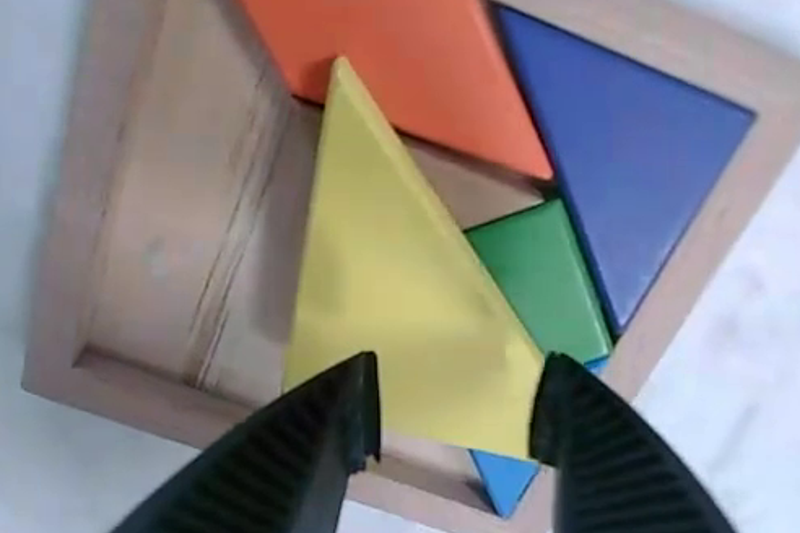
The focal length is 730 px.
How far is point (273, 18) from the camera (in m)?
0.121
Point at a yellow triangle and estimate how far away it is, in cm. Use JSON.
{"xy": [386, 283], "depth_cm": 13.5}
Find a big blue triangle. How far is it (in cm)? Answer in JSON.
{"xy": [630, 155], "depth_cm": 12.9}
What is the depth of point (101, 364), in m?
0.160
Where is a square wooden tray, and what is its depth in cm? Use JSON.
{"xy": [126, 121], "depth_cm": 13.6}
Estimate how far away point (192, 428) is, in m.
0.163
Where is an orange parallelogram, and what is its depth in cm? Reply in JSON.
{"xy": [369, 23], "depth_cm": 12.1}
